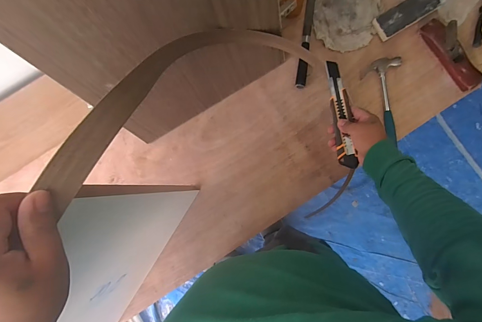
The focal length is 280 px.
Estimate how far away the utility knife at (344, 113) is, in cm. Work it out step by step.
Edge pixels: (336, 62), (348, 168)
Real size parallel to the image plane ≈ 22.0 cm
Size in pixels = √((348 - 336)² + (168 - 62)²) = 107 px
Depth = focal length · real size / size in pixels = 280 · 22.0 / 107 = 57.6 cm
